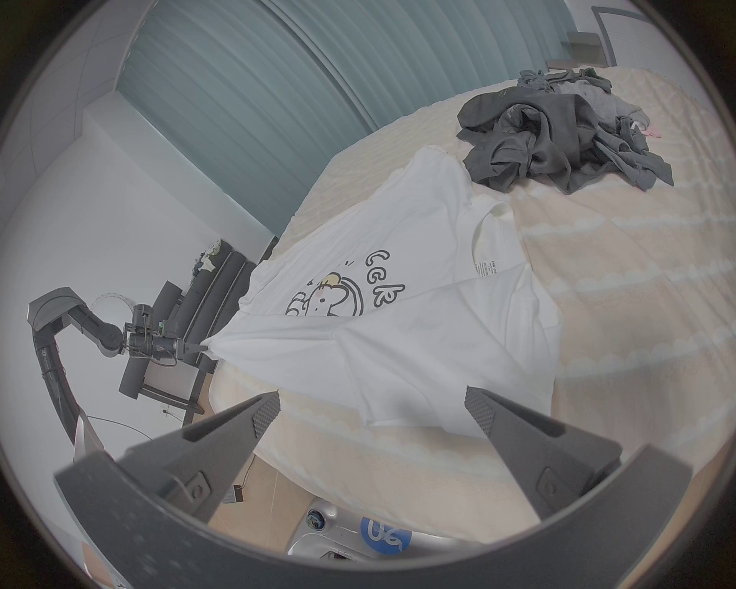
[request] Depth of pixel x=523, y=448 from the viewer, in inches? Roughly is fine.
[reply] It's roughly 2 inches from the lens.
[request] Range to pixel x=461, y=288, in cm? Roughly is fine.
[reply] I'd say 18 centimetres.
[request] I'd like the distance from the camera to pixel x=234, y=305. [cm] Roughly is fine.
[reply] It's 170 centimetres away.
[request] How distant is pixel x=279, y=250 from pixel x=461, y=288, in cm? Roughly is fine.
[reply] I'd say 64 centimetres.
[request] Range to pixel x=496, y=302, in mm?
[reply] About 153 millimetres.
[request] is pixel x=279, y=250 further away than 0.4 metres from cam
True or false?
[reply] true
